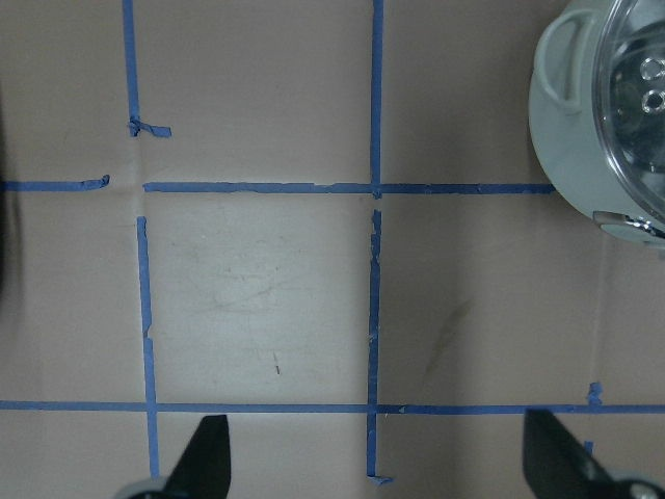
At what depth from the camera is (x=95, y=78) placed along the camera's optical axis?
1.534 ft

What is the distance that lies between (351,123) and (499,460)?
39.8cm

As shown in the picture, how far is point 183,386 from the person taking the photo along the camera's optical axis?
518 millimetres

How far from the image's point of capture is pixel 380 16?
1.503ft

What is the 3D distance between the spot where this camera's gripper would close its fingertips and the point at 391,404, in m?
0.38

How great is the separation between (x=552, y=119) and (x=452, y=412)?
0.32m

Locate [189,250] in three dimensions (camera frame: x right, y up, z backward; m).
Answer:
(-0.152, -0.001, -0.495)

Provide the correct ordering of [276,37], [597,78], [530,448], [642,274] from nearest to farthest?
[530,448]
[597,78]
[276,37]
[642,274]

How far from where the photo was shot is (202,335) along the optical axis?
0.51m

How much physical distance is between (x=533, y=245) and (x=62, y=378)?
20.41 inches

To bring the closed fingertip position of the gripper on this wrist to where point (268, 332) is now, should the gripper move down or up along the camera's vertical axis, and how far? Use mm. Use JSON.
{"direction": "down", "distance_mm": 30}

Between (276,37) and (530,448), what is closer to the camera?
(530,448)

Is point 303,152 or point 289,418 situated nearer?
point 303,152

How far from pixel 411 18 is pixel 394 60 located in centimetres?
4.2

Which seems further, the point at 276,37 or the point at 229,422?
the point at 229,422

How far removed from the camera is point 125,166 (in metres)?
0.48

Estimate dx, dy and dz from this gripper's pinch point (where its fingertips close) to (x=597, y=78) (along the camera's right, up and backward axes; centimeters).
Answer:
(17.3, 17.9, -17.9)

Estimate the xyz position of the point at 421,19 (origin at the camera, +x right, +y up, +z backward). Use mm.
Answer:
(80, 219, -458)

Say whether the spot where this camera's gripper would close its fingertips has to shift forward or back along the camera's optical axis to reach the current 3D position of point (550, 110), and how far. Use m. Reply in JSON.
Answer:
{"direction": "forward", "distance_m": 0.236}

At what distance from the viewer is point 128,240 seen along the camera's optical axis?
493mm

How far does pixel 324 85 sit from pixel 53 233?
31.4 cm

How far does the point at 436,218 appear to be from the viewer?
0.49 m

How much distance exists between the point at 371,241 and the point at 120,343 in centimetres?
28.8

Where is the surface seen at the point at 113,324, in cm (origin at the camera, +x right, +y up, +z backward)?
(-23.6, -8.1, -50.8)

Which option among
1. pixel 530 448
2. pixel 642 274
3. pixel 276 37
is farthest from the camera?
pixel 642 274

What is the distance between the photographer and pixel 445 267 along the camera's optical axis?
49.7cm

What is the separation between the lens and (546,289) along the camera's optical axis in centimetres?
50.0
